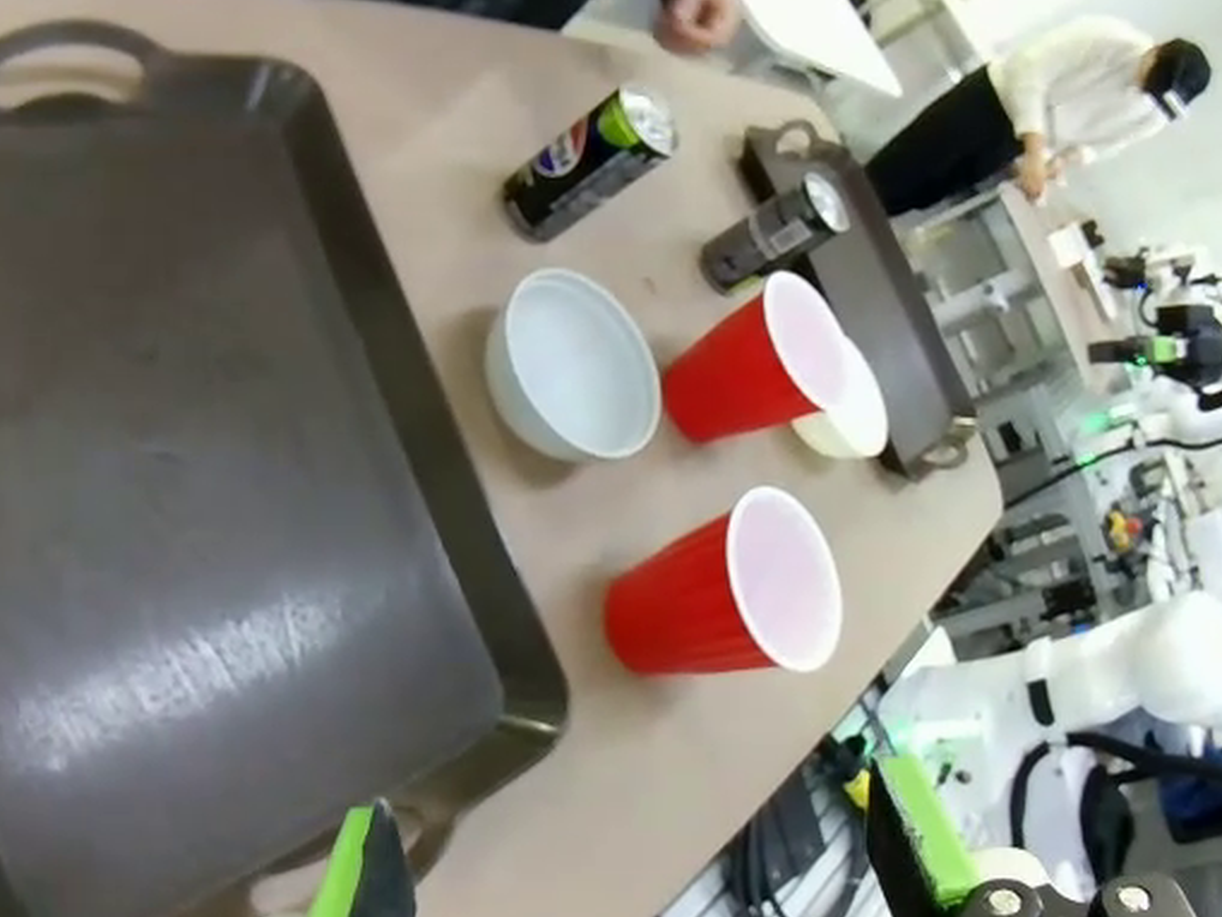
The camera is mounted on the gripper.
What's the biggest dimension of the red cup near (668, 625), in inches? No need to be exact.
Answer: Maybe 5 inches.
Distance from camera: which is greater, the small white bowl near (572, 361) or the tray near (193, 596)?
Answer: Looks like the small white bowl.
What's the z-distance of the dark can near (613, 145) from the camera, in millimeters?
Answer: It's roughly 479 millimeters from the lens.
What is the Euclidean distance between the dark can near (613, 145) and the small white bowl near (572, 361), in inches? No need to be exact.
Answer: Looks like 5 inches.
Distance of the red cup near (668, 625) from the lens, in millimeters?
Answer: It's roughly 446 millimeters from the lens.
